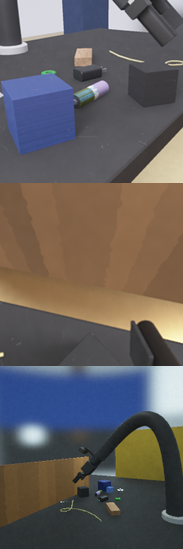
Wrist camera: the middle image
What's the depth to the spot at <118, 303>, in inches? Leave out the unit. 40.7
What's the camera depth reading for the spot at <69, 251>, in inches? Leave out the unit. 32.3
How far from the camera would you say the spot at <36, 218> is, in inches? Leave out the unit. 26.7
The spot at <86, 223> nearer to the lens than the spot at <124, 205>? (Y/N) N
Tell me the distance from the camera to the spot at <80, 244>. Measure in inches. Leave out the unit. 30.0
